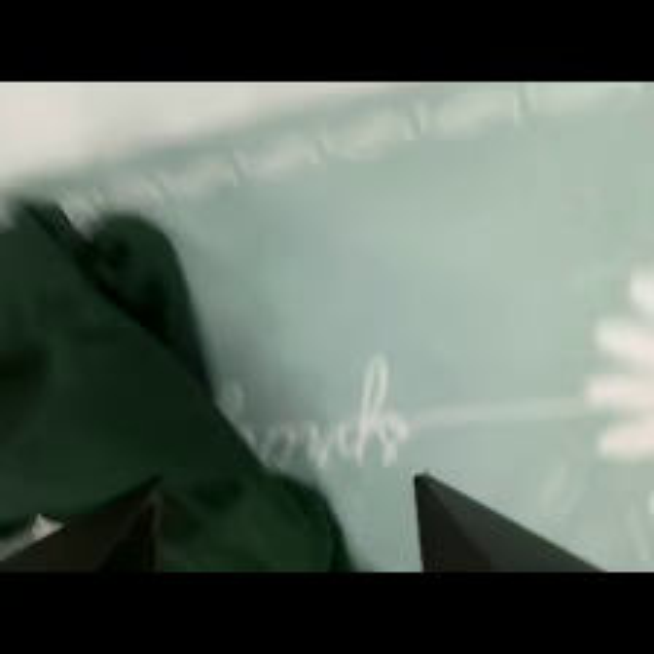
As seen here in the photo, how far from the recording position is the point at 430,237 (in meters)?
0.245

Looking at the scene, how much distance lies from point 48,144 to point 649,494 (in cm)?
28.2

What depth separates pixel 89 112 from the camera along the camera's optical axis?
286mm

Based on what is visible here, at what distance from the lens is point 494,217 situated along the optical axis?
0.770 feet

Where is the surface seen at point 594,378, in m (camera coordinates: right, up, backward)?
(0.109, -0.005, -0.237)

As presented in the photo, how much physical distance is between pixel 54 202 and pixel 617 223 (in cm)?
23.2

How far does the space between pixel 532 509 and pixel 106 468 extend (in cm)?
17.2

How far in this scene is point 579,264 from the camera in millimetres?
228

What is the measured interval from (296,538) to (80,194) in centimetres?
17.9

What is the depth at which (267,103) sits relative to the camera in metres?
0.255

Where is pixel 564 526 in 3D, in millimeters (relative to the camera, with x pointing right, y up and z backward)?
(108, -63, -257)

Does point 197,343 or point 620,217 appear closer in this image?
point 620,217

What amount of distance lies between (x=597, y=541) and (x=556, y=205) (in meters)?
0.127

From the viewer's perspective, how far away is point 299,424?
0.289m

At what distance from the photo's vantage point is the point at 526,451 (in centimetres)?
25.4

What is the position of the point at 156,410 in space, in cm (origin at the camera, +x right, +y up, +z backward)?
(-5.3, -2.0, -27.8)

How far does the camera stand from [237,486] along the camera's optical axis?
0.282 m

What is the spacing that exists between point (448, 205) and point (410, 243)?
0.019 metres

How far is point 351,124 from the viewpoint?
0.804 ft
